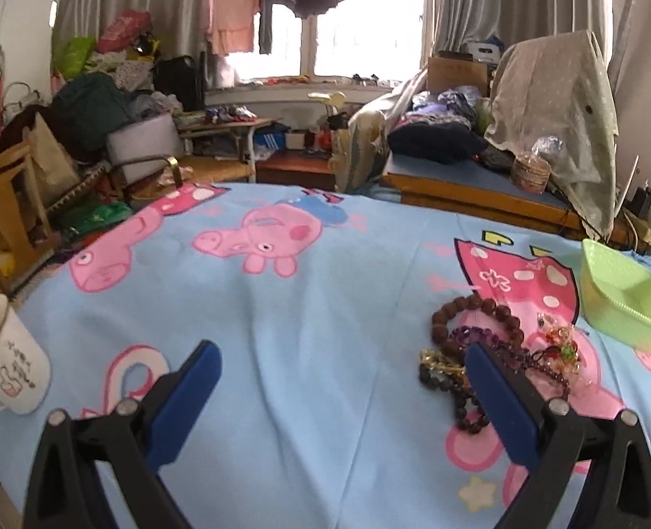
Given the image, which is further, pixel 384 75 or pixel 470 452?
pixel 384 75

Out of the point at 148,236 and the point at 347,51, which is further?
the point at 347,51

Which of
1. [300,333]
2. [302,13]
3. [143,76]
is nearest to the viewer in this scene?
[300,333]

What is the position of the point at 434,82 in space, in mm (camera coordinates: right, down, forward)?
(535, -923, 1209)

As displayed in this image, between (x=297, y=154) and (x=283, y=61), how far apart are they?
0.706 metres

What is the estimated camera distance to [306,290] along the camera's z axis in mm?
294

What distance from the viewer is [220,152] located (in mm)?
1648

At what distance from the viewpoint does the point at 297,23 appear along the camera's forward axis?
1491mm

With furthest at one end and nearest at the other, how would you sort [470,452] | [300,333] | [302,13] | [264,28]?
1. [302,13]
2. [264,28]
3. [300,333]
4. [470,452]

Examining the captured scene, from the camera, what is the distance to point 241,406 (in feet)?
0.626

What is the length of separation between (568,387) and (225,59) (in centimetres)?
216.1

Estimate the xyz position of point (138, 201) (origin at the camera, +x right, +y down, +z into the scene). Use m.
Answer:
(-0.941, -0.315, 1.242)

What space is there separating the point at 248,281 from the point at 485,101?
109.7cm

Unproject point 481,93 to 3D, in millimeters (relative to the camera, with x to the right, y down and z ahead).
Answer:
(741, -831, 1104)

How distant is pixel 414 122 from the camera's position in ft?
1.870

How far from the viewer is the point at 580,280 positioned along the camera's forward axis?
298 millimetres

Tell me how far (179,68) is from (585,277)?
2375 millimetres

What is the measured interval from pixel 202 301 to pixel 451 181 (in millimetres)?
451

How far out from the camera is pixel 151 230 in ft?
1.278

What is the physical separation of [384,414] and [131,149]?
1610 mm

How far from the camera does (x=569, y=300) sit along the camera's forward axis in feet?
0.904

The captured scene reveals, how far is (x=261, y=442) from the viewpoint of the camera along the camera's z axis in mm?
168
